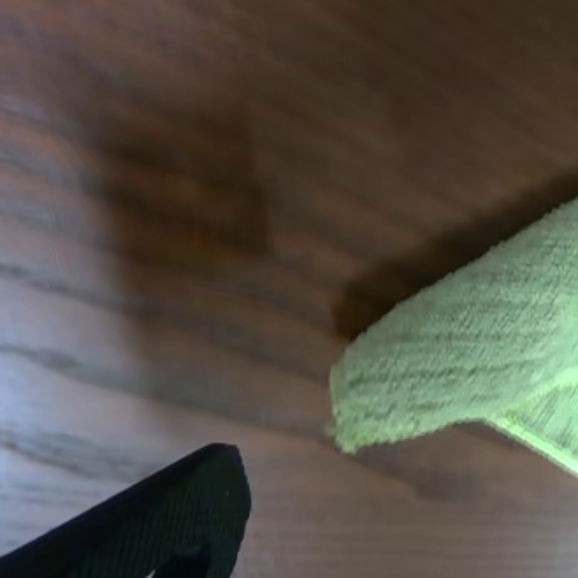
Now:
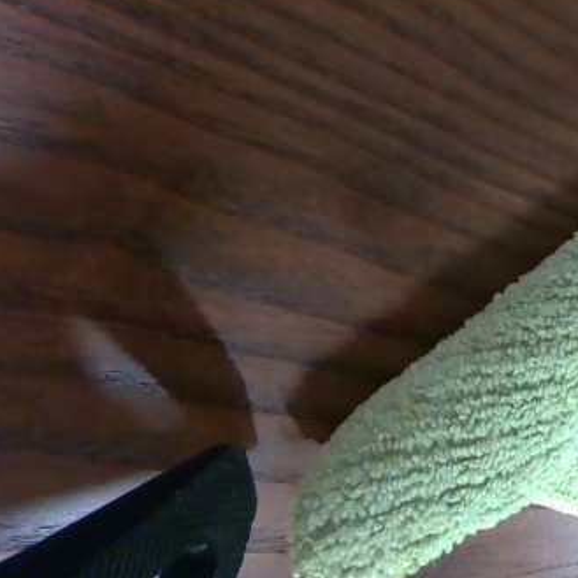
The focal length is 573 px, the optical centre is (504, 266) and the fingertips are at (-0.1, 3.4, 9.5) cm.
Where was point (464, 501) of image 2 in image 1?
[457, 382]
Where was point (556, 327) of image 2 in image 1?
[533, 265]
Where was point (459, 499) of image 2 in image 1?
[453, 379]
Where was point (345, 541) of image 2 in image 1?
[371, 391]
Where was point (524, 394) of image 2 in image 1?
[507, 309]
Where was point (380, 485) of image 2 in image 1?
[398, 356]
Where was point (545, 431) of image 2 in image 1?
[521, 342]
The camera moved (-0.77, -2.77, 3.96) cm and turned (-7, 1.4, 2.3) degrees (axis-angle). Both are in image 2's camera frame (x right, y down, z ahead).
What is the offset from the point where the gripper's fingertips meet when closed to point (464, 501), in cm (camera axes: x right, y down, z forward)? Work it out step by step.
Match in image 1: (457, 382)
Lens distortion: small
With the camera's turn undone = (457, 382) rotated by (7, -1.4, -2.3) degrees = (447, 313)
Shift in y = 313 − 501 = -188 px
Pixels from centre = 313 − 266 = 47 px
Depth = (focal length × move down − pixels from centre × move ahead) / shift = (573 × (-2.77) − 47 × 3.96) / (-188) = (-1587.21 − 186.12) / (-188) = -1773.33 / (-188) = 9.4 cm
Right of the camera = (x − centre x) × depth / focal length = (464 − 504) × 9.4 / 573 = -0.7 cm
Down from the camera = (y − centre y) × depth / focal length = (501 − 266) × 9.4 / 573 = 3.9 cm
From the fingertips = (right, down, depth) − fingertips = (-0.7, 3.9, 9.4) − (-0.1, 3.4, 9.5) = (-0.6, 0.5, -0.1) cm
Between the fingers? yes
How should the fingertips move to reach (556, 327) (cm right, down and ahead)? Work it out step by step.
Match in image 1: (533, 265)
Lens distortion: small
With the camera's turn undone = (533, 265) rotated by (7, -1.4, -2.3) degrees = (518, 194)
Shift in y = 194 − 327 = -133 px
Pixels from centre = 194 − 266 = -72 px
Depth = (focal length × move down − pixels from centre × move ahead) / shift = (573 × (-2.77) − (-72) × 3.96) / (-133) = (-1587.21 − (-285.12)) / (-133) = -1302.09 / (-133) = 9.8 cm
Right of the camera = (x − centre x) × depth / focal length = (556 − 504) × 9.8 / 573 = 0.9 cm
Down from the camera = (y − centre y) × depth / focal length = (327 − 266) × 9.8 / 573 = 1.0 cm
From the fingertips = (right, down, depth) − fingertips = (0.9, 1.0, 9.8) − (-0.1, 3.4, 9.5) = (1.0, -2.4, 0.3) cm
Between the fingers? no
